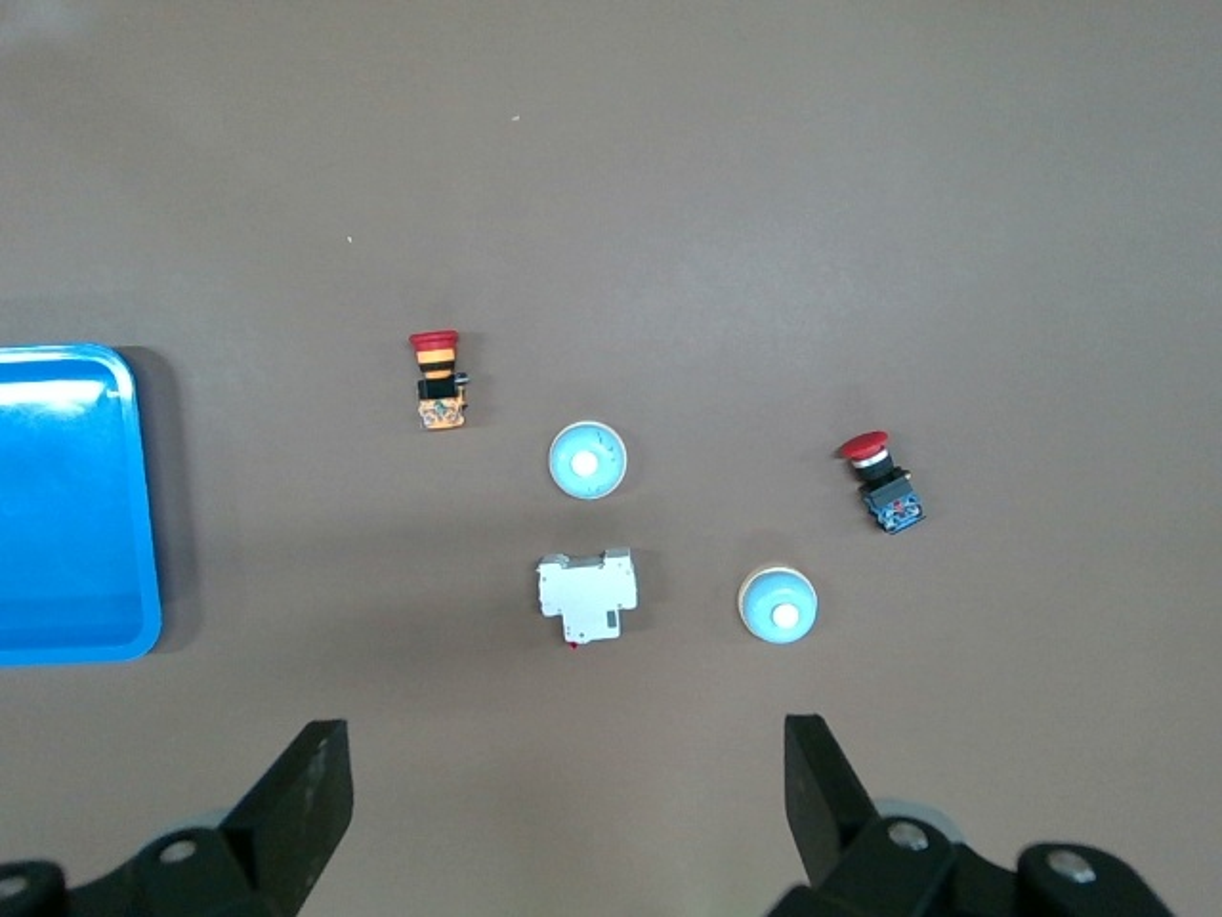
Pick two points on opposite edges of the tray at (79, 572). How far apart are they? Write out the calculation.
Actual size ≈ 26.5 cm
Edges: (81, 344), (81, 661)
Size in pixels = 661 - 344 = 317 px
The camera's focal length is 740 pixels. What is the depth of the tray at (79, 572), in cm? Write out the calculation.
Depth = focal length × actual size / size in pixels = 740 × 26.5 / 317 = 61.9 cm
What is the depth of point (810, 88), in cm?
58.1
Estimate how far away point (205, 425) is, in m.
0.621
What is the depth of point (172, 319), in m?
0.612
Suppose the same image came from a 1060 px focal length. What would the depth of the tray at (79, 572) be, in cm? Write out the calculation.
Depth = focal length × actual size / size in pixels = 1060 × 26.5 / 317 = 88.6 cm
